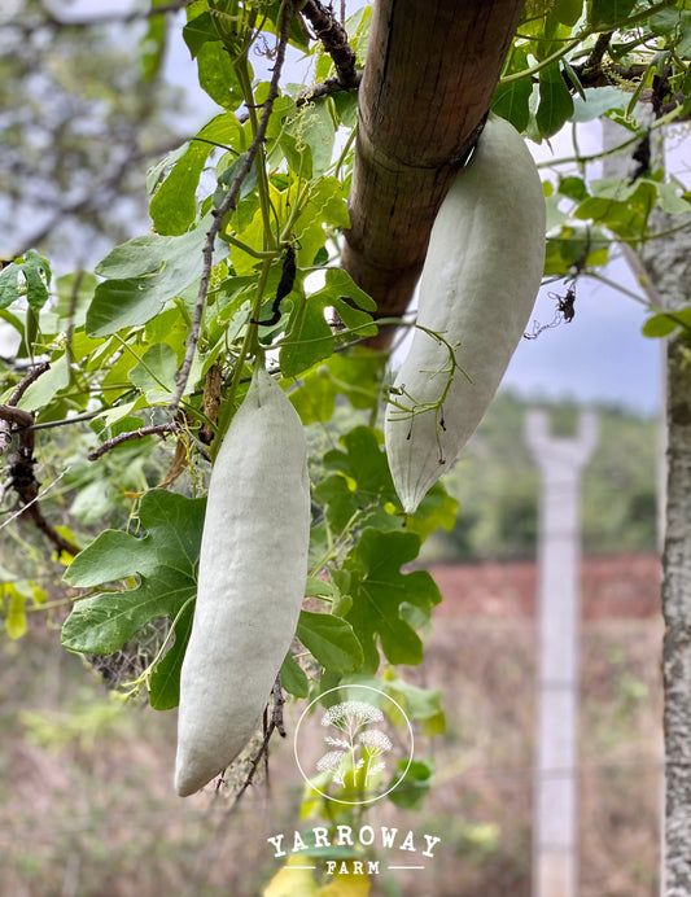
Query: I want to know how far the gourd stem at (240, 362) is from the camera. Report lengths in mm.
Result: 868
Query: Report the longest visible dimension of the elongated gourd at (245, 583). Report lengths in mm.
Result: 231
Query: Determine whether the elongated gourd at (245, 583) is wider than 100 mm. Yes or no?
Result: No
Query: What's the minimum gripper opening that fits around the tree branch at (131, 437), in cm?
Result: 0.6
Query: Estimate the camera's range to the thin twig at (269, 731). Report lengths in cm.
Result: 95.7
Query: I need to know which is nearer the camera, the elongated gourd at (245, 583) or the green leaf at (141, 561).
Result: elongated gourd
